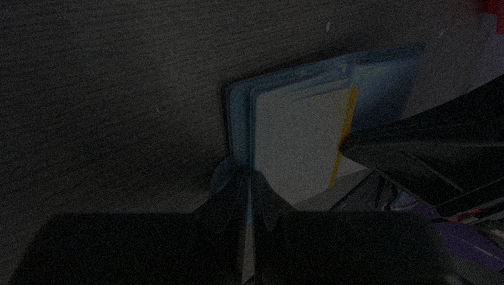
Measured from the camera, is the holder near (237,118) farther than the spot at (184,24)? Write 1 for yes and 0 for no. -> 1
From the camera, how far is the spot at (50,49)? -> I'd say 7.5 cm.
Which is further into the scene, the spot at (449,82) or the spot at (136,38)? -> The spot at (449,82) is deeper.
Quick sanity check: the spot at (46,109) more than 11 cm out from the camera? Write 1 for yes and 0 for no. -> 0
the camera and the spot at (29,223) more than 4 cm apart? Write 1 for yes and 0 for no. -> 1
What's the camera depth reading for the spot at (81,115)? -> 8.7 cm from the camera.
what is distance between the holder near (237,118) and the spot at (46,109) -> Estimated: 7.5 cm.
